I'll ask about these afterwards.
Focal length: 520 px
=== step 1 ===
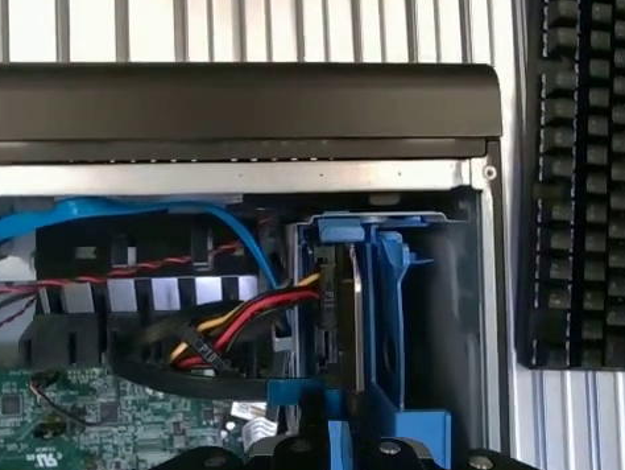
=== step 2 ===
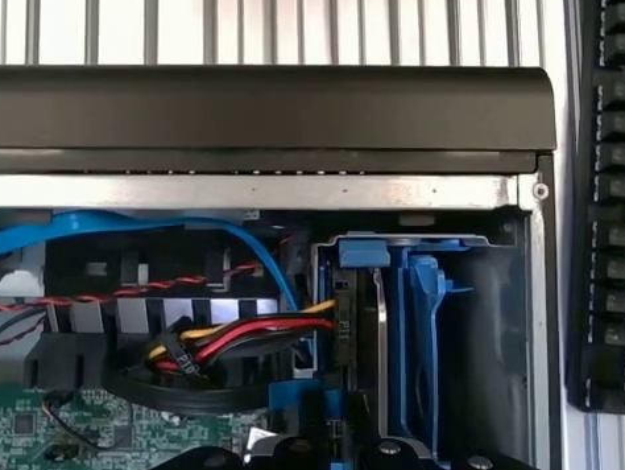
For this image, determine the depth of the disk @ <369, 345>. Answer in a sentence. That's 183 mm.
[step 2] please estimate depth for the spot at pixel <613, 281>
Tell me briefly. Looks like 315 mm.
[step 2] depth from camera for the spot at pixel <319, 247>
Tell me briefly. Looks like 180 mm.
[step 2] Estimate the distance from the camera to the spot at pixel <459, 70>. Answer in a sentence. That's 170 mm.
